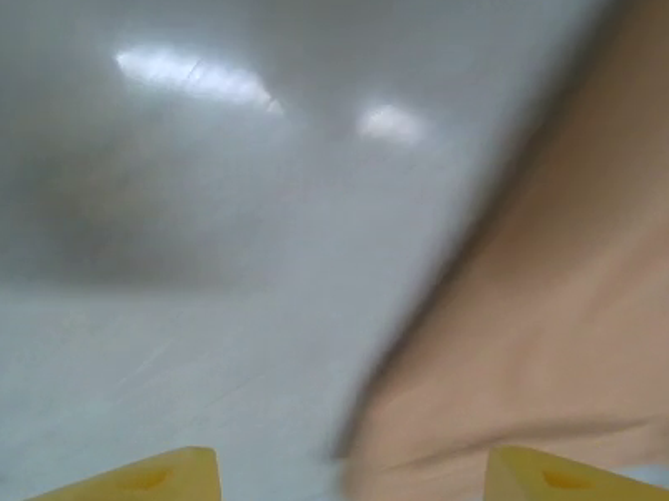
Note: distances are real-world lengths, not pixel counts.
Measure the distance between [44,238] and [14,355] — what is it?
0.027 m

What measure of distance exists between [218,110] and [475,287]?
0.214 feet

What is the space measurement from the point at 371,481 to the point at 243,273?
9.6 cm

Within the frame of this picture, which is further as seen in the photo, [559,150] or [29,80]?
[559,150]

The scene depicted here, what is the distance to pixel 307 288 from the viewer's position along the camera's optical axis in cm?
11.6

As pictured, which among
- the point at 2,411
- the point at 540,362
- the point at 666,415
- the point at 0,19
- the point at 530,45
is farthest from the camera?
the point at 666,415

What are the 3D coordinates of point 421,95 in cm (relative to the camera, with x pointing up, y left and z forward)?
(2.2, -1.2, 9.2)

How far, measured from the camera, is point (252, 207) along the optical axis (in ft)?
0.325

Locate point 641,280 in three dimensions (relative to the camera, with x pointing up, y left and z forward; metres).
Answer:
(-0.007, -0.068, 0.143)

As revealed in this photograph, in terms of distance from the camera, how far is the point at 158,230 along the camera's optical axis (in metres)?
0.098

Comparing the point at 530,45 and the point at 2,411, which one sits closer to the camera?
the point at 530,45

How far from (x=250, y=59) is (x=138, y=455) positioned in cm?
9.4

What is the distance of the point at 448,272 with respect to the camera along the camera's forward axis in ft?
0.403

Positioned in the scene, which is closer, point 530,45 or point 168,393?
point 530,45

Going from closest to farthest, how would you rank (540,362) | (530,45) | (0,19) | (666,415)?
(0,19), (530,45), (540,362), (666,415)

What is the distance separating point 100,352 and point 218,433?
0.039 m

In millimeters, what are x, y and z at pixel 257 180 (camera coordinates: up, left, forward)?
(10, 11, 96)

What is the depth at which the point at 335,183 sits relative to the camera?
0.100 meters

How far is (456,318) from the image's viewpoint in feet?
0.441

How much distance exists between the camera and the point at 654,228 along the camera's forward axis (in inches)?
5.12

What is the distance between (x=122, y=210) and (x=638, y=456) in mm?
196

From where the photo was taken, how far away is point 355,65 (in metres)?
0.086

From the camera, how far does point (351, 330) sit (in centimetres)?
12.8
